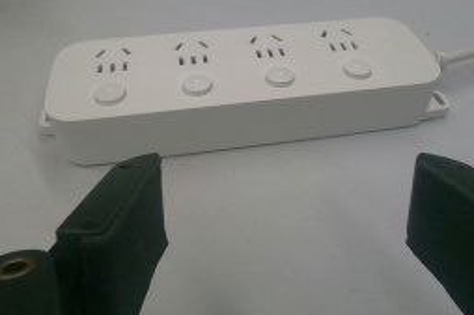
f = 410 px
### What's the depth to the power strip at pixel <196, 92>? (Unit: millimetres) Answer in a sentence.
In this image, the depth of the power strip at pixel <196, 92> is roughly 194 millimetres.

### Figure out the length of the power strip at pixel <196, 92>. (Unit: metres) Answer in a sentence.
At full length, the power strip at pixel <196, 92> measures close to 0.201 metres.

